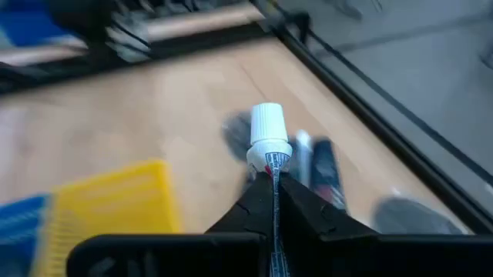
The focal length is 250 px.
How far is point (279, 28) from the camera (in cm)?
55.8
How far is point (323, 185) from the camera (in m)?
0.30
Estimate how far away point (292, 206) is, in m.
0.08
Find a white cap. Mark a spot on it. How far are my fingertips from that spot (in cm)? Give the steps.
Where the fingertips would meet: at (271, 182), depth ≈ 10.9 cm
White cap: at (267, 116), depth ≈ 11.2 cm
Forward = object depth - fingertip depth = 11.2 - 10.9 = 0.3 cm
Right of the fingertips ≈ -0.1 cm
Down from the fingertips ≈ -2.9 cm
Distance = √(forward² + right² + down²) = √(0.3² + (-0.1)² + (-2.9)²) = 2.9 cm
